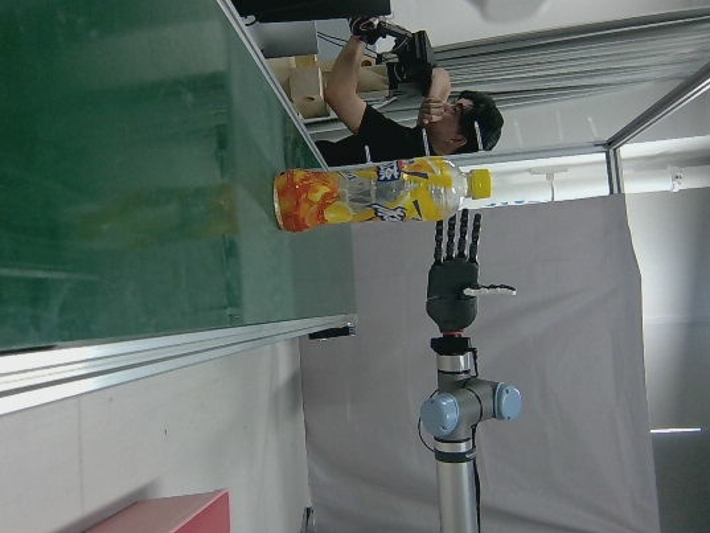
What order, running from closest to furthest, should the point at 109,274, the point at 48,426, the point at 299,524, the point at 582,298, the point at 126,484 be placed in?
1. the point at 109,274
2. the point at 48,426
3. the point at 126,484
4. the point at 299,524
5. the point at 582,298

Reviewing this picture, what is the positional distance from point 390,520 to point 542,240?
0.867 metres

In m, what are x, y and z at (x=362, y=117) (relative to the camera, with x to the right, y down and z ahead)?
(0.026, -0.496, 2.017)

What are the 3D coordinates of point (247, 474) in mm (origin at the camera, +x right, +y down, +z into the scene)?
(-200, 386, 1139)

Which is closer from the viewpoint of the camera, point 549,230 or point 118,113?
point 118,113

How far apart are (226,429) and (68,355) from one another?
0.855 meters

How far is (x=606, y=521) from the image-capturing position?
1.640 meters

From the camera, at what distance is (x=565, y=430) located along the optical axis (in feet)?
5.446

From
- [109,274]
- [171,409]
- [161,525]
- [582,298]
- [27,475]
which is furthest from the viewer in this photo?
[582,298]

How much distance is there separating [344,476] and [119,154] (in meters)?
1.560

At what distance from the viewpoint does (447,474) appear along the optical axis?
1.211 m

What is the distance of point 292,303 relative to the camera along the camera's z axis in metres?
0.677

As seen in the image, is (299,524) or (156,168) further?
(299,524)

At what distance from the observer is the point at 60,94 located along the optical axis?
0.226 metres

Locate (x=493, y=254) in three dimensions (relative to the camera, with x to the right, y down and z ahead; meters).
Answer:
(0.382, -0.033, 1.699)

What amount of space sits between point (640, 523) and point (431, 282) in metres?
0.892

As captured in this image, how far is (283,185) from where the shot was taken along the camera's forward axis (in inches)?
24.38

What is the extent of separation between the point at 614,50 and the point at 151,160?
110.05 inches

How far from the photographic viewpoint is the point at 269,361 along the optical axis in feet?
4.505

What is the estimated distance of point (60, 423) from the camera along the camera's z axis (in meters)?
0.557

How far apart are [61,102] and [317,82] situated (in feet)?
5.671

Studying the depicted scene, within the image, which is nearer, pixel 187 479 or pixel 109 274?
pixel 109 274

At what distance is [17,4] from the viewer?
0.670 ft
